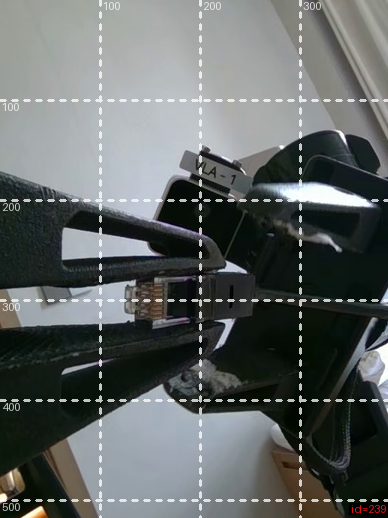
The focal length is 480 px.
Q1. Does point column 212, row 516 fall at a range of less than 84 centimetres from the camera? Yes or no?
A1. no

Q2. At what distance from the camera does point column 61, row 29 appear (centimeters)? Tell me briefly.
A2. Approximately 199 centimetres.

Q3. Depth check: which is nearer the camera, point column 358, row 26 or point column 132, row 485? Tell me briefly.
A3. The closer one is point column 132, row 485.

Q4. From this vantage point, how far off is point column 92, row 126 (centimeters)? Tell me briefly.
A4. The depth is 197 centimetres.

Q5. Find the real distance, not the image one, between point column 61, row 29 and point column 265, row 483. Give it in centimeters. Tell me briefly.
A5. Close to 207 centimetres.

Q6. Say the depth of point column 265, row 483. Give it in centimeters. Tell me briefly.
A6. Its depth is about 196 centimetres.

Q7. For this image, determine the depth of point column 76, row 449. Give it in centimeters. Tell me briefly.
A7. Looks like 177 centimetres.

